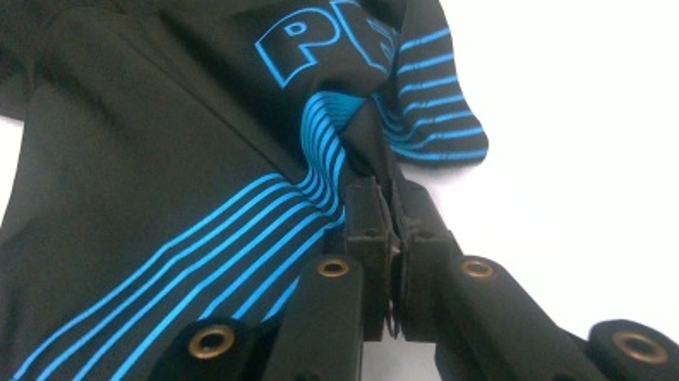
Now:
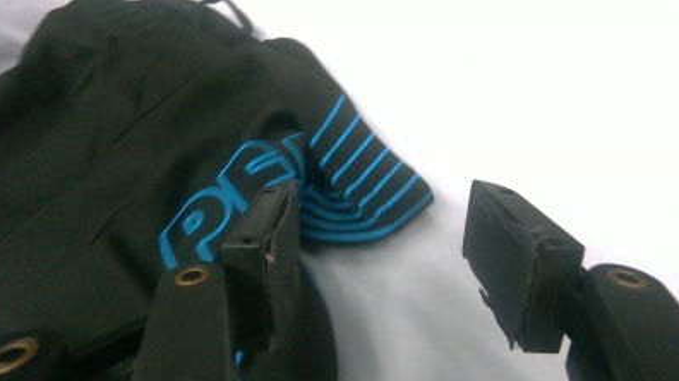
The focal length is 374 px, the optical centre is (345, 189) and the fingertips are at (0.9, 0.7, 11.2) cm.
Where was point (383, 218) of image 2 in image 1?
[434, 144]
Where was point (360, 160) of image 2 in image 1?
[435, 90]
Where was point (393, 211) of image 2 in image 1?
[445, 144]
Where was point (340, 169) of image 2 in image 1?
[413, 84]
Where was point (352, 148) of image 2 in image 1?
[433, 76]
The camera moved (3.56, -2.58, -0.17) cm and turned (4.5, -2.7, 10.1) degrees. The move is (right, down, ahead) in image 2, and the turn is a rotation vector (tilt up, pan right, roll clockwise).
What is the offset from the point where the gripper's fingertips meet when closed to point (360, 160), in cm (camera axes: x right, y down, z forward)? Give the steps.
In image 1: (435, 90)
Lens distortion: small
With the camera's turn undone = (435, 90) rotated by (-4.5, 2.7, -10.1) degrees = (436, 104)
Shift in x = 436 − 360 = 76 px
Pixels from centre = 436 − 345 = 91 px
Depth = (focal length × move right − pixels from centre × move ahead) / shift = (374 × 3.56 − 91 × (-0.17)) / 76 = (1331.44 − (-15.47)) / 76 = 1346.91 / 76 = 17.7 cm
Right of the camera = (x − centre x) × depth / focal length = (360 − 345) × 17.7 / 374 = 0.7 cm
Down from the camera = (y − centre y) × depth / focal length = (160 − 189) × 17.7 / 374 = -1.4 cm
Offset = (right, down, depth) − fingertips = (0.7, -1.4, 17.7) − (0.9, 0.7, 11.2) = (-0.2, -2.1, 6.5) cm
Would the fingertips close on that exact spot? no
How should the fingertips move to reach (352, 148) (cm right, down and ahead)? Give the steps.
In image 1: (433, 76)
Lens distortion: small
With the camera's turn undone = (433, 76) rotated by (-4.5, 2.7, -10.1) degrees = (431, 91)
Shift in x = 431 − 352 = 79 px
Pixels from centre = 431 − 345 = 86 px
Depth = (focal length × move right − pixels from centre × move ahead) / shift = (374 × 3.56 − 86 × (-0.17)) / 79 = (1331.44 − (-14.62)) / 79 = 1346.06 / 79 = 17.0 cm
Right of the camera = (x − centre x) × depth / focal length = (352 − 345) × 17.0 / 374 = 0.3 cm
Down from the camera = (y − centre y) × depth / focal length = (148 − 189) × 17.0 / 374 = -1.9 cm
Offset = (right, down, depth) − fingertips = (0.3, -1.9, 17.0) − (0.9, 0.7, 11.2) = (-0.6, -2.6, 5.8) cm
Would the fingertips close on that exact spot? no
